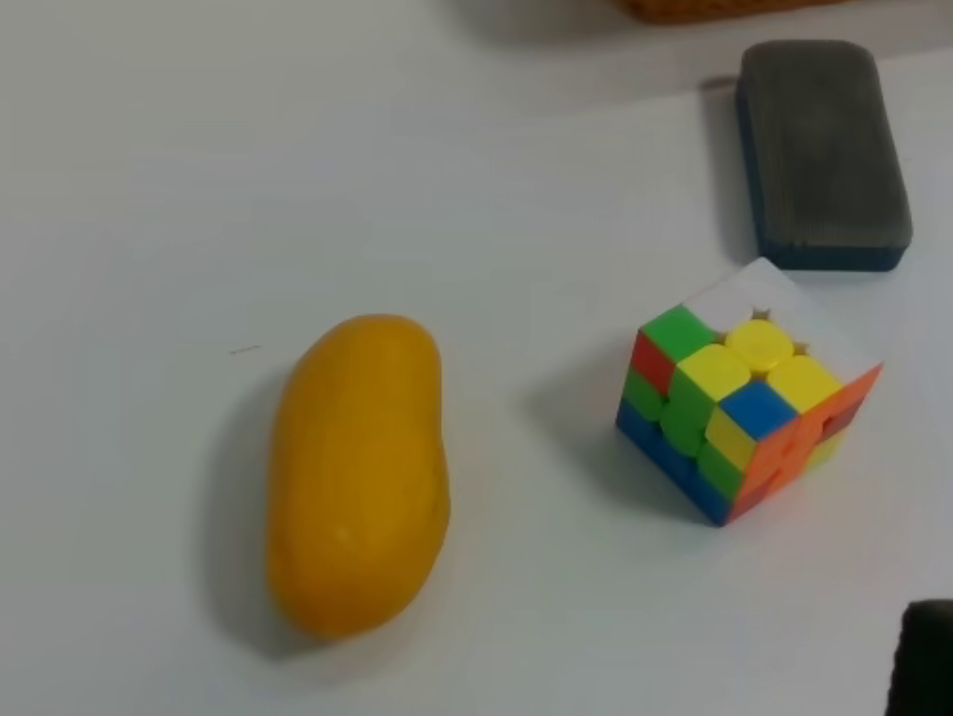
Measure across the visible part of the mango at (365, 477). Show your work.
Actual size ≈ 5.0 cm
Edges: (268, 477), (446, 477)
Size in the image = 446 − 268 = 178 px
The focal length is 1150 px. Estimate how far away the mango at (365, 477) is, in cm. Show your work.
Depth = focal length × actual size / size in the image = 1150 × 5.0 / 178 = 32.3 cm
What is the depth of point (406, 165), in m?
0.438
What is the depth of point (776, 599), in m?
0.333
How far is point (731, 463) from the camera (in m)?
0.319
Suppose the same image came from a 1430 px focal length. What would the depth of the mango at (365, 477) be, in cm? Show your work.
Depth = focal length × actual size / size in the image = 1430 × 5.0 / 178 = 40.2 cm
